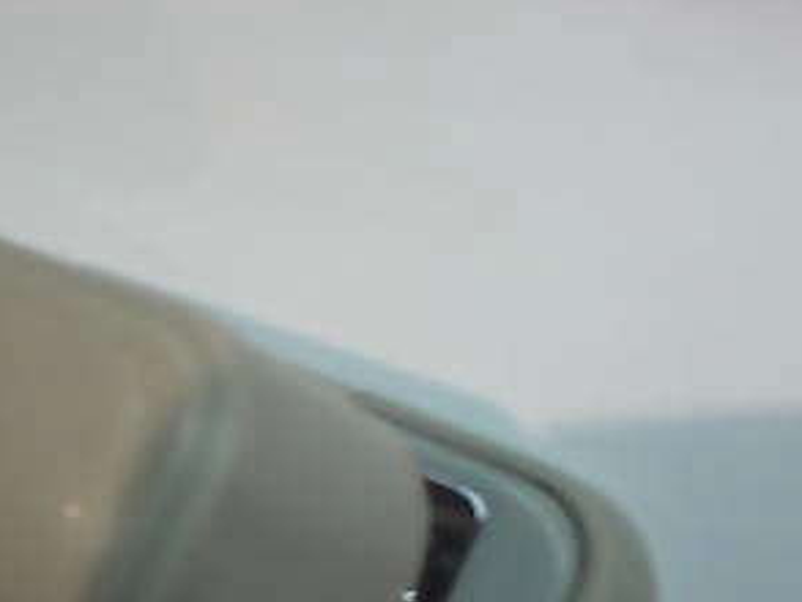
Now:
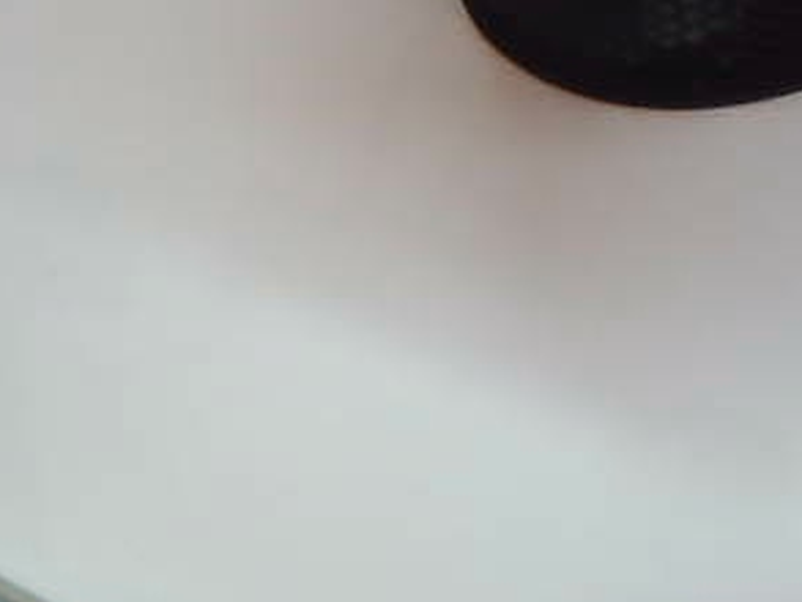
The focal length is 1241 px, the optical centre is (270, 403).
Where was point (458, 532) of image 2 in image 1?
[487, 117]
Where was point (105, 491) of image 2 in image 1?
[82, 124]
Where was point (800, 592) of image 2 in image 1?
out of view
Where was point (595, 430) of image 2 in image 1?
out of view
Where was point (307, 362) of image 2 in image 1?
out of view
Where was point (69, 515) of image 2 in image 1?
[44, 155]
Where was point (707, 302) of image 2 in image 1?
out of view
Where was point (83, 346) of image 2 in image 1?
out of view
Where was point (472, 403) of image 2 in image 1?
out of view
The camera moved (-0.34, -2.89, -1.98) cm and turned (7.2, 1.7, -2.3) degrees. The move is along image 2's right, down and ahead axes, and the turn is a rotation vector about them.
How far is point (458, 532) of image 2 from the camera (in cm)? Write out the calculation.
In image 1: (487, 117)
Lens distortion: small
Without the rotation = (487, 117) rotated by (-7.2, -1.7, 2.3) degrees = (453, 286)
Parallax in y = 286 − 532 = -246 px
Pixels from centre = 286 − 403 = -117 px
Depth = (focal length × move down − pixels from centre × move ahead) / parallax = (1241 × (-2.89) − (-117) × (-1.98)) / (-246) = (-3586.49 − 231.66) / (-246) = -3818.15 / (-246) = 15.5 cm
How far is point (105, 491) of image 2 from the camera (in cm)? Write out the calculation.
In image 1: (82, 124)
Lens distortion: small
Without the rotation = (82, 124) rotated by (-7.2, -1.7, 2.3) degrees = (56, 275)
Parallax in y = 275 − 491 = -216 px
Pixels from centre = 275 − 403 = -128 px
Depth = (focal length × move down − pixels from centre × move ahead) / parallax = (1241 × (-2.89) − (-128) × (-1.98)) / (-216) = (-3586.49 − 253.44) / (-216) = -3839.93 / (-216) = 17.8 cm
